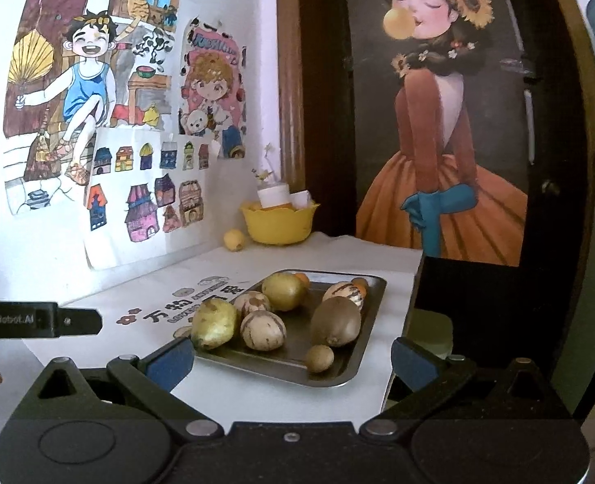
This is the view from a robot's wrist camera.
The distance of the yellow-green lumpy fruit located at column 214, row 324 from the small brown fruit located at column 319, row 357 is about 118mm.
The distance of the striped round fruit located at column 263, row 330 from the green round fruit located at column 284, row 291 is about 98mm.
The distance of point column 67, row 361 from the large olive-brown fruit located at column 336, row 320 is about 272mm.
The distance of point column 155, row 329 from point column 473, row 191 is about 943mm.
The distance of point column 166, row 25 from point column 197, row 143 is about 308mm.
